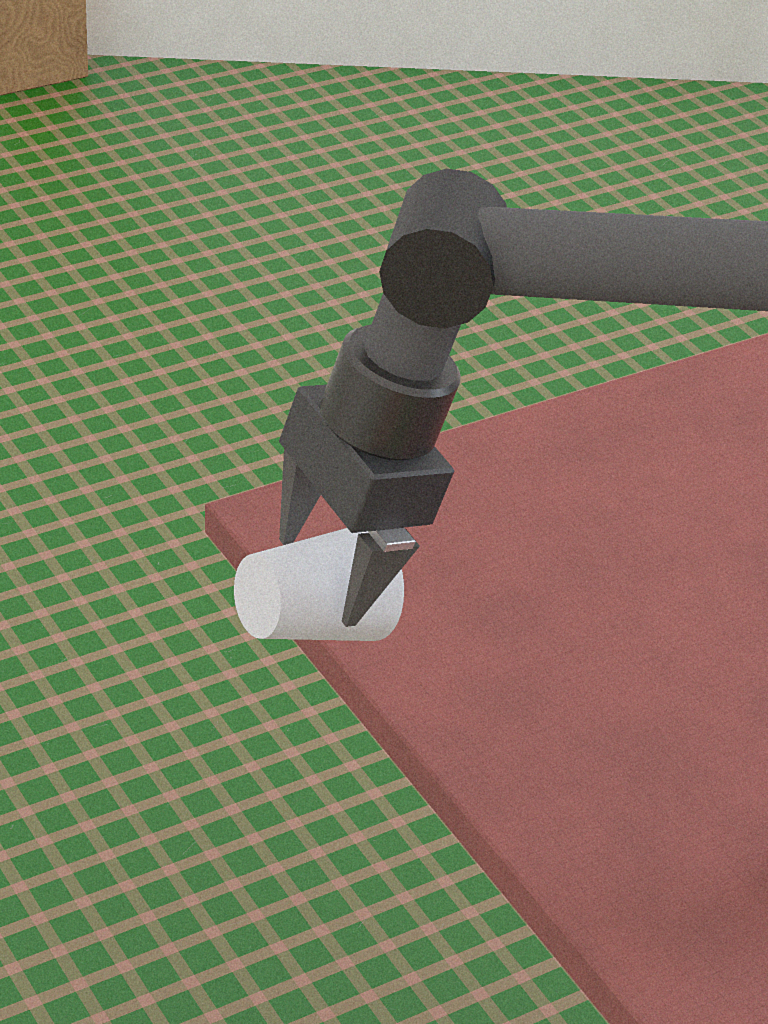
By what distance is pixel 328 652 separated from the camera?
5.325ft

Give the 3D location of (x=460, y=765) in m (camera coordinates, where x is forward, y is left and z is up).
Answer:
(1.537, -0.049, -0.163)

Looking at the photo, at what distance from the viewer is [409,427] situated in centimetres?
128.6

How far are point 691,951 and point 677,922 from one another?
2.4 centimetres

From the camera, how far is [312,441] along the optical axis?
1325 millimetres

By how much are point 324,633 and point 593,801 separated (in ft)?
0.813

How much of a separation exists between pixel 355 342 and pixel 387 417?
0.046 m

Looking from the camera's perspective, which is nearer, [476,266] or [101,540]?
[476,266]

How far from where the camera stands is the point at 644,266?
121.3 centimetres

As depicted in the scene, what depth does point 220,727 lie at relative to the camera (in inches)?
114.93

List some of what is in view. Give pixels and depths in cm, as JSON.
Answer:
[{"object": "cup", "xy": [310, 592], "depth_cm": 135.4}]

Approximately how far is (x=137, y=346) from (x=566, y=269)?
2.401m

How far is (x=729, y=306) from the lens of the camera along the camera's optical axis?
1221 millimetres

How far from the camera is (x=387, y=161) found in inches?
159.98

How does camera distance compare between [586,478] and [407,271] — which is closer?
[407,271]

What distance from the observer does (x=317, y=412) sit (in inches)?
51.94

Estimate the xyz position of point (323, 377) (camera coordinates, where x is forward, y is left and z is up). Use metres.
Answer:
(3.535, 0.090, 0.199)

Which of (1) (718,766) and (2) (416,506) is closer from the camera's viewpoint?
(2) (416,506)
